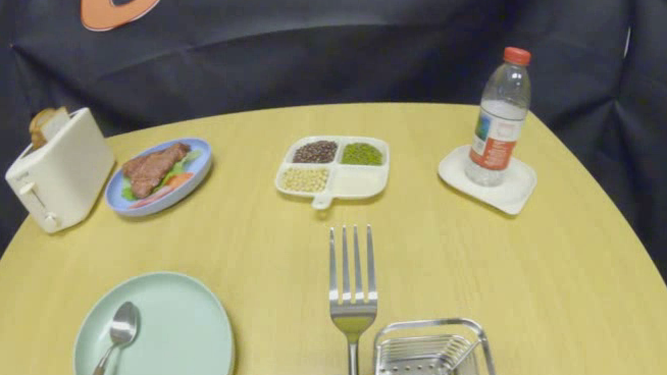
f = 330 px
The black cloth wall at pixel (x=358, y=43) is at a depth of 748 mm.
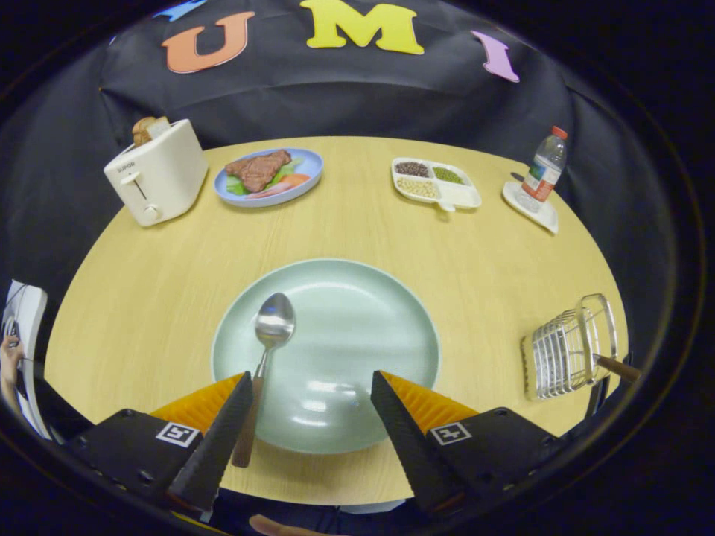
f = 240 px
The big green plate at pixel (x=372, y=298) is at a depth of 245 mm.
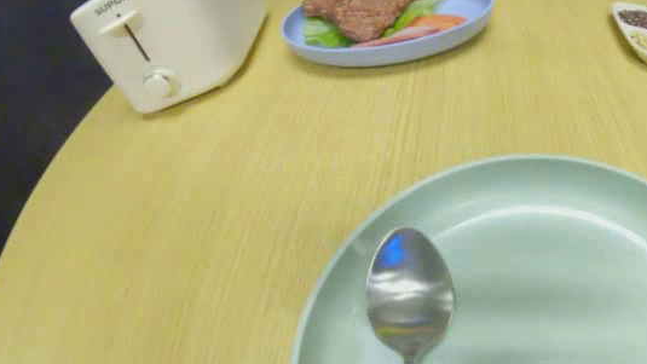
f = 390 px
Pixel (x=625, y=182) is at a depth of 143 mm.
